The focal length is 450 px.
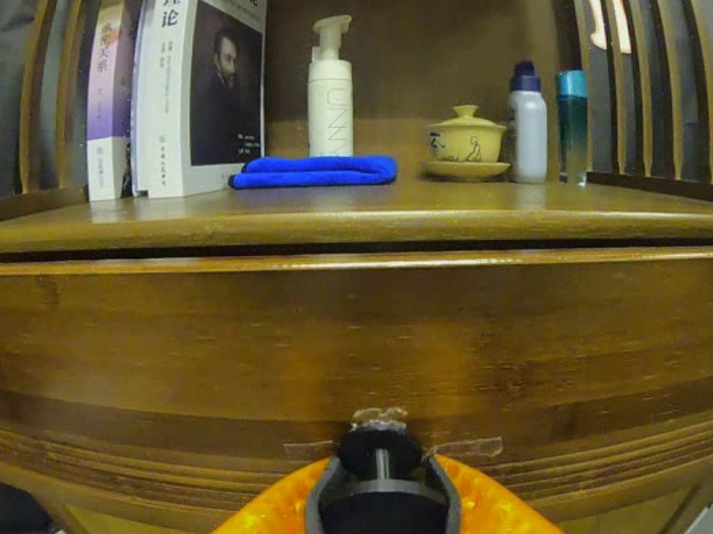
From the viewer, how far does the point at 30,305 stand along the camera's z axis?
0.482 ft

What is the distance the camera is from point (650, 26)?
0.981 feet

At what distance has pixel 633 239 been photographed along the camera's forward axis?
0.573ft

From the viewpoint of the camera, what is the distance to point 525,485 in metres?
0.16

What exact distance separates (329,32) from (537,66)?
273mm

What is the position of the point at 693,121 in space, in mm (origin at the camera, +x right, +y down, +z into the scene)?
(281, -144, 278)

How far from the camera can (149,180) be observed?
32.3 centimetres

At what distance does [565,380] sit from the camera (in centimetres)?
15.0

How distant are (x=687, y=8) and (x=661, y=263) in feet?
1.03

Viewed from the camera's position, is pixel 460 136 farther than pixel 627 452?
Yes

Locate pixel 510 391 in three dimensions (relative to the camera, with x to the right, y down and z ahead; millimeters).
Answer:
(56, 52, 151)

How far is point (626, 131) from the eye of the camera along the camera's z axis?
1.279 ft

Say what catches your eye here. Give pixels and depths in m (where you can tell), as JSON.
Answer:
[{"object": "yellow lidded cup", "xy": [466, 138], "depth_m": 0.383}, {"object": "white pump bottle", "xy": [330, 90], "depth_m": 0.395}, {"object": "countertop", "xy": [371, 220]}, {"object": "folded blue cloth", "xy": [314, 170], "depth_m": 0.375}, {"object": "teal bottle", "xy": [571, 124], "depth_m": 0.412}]

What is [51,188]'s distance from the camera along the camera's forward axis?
30.6cm

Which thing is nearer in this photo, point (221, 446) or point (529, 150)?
point (221, 446)

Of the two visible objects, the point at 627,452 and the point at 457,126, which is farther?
the point at 457,126

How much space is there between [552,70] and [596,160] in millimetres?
155

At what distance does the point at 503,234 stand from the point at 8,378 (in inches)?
9.45
